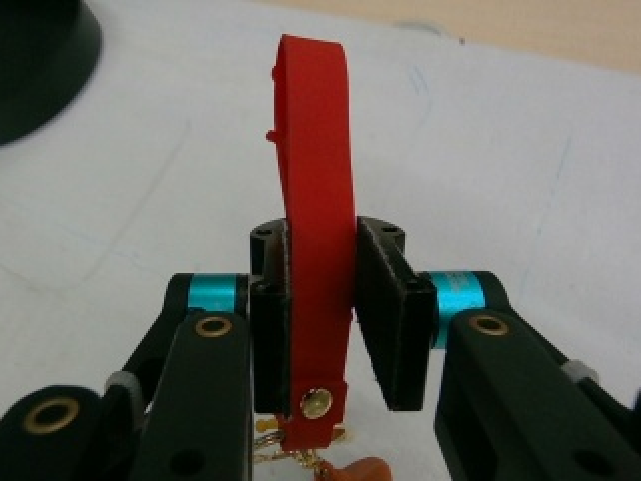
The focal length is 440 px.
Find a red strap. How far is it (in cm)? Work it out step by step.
Location: (309, 135)
Edges: (305, 40), (323, 446)
Apparent span = sqrt((323 - 305)^2 + (446 - 40)^2) = 406 px
Real span ≈ 9.1 cm
Depth = focal length * real span / apparent span = 440 * 9.1 / 406 = 9.9 cm
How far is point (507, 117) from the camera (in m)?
0.229
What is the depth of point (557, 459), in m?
0.045
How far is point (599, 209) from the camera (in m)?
0.200
